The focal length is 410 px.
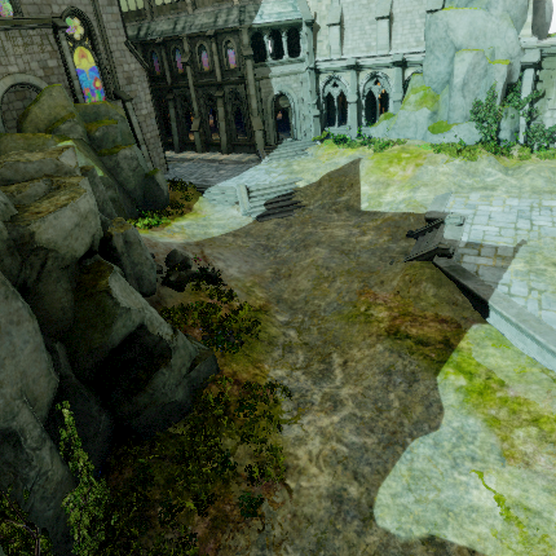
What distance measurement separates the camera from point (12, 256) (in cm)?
823

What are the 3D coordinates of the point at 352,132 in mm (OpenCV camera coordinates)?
(5595, -11123, 30469)

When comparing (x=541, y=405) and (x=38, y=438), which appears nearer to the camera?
(x=38, y=438)

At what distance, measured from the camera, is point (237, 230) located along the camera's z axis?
22605mm

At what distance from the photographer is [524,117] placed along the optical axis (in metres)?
24.9

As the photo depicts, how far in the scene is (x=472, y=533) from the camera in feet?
30.6

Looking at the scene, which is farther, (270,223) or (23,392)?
(270,223)

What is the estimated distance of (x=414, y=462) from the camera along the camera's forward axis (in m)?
10.9

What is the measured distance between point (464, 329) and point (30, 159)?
1434 cm

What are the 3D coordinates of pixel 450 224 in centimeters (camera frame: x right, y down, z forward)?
(763, -247, 1846)

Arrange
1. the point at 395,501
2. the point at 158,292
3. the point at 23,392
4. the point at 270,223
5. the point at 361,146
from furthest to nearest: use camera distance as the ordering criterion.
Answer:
1. the point at 361,146
2. the point at 270,223
3. the point at 158,292
4. the point at 395,501
5. the point at 23,392

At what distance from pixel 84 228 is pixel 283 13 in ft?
84.1

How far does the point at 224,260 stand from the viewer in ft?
64.0

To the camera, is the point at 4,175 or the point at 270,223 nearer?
the point at 4,175

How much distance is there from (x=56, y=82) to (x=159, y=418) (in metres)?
20.2

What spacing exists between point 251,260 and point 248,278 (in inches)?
73.5

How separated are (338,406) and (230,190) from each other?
16683 millimetres

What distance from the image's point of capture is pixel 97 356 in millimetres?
10066

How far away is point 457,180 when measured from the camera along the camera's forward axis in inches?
881

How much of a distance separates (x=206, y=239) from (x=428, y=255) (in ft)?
35.3

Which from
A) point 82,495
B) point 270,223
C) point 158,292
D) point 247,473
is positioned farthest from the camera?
point 270,223

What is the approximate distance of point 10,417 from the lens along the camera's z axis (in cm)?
775

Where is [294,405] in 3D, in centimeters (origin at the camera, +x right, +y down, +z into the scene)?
(44, 363, 1260)
